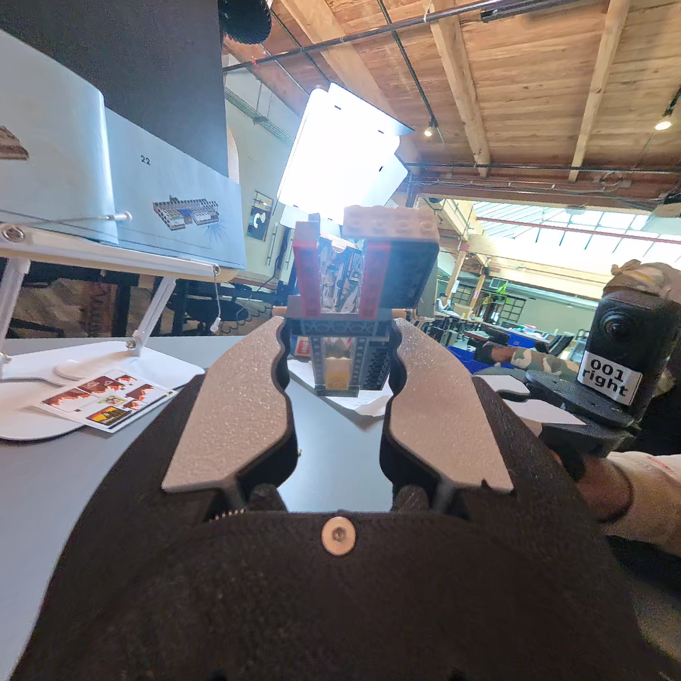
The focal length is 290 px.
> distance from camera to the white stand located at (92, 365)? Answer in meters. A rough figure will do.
About 0.35m from the camera.
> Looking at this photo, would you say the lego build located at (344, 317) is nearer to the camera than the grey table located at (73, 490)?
yes
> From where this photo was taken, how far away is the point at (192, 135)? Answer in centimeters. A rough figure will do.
36cm or so.
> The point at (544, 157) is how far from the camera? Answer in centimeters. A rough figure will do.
The point at (544, 157) sits about 421cm away.
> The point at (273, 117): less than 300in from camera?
yes
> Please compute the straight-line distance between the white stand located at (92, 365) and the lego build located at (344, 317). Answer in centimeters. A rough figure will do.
About 38cm.
